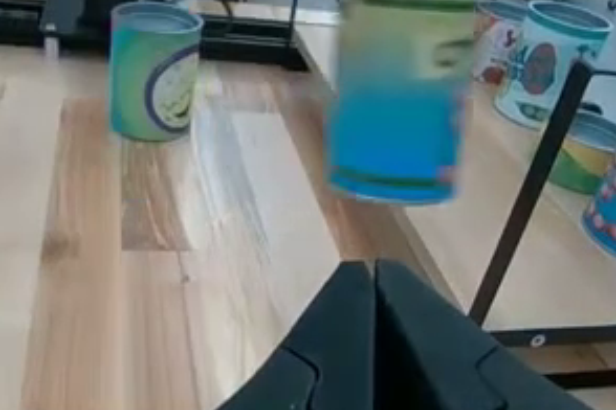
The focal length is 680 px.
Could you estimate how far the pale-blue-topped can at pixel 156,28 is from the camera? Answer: 47.7 centimetres
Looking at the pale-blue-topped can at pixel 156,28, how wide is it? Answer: 6.1 centimetres
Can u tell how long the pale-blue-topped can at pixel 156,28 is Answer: 10.4 centimetres
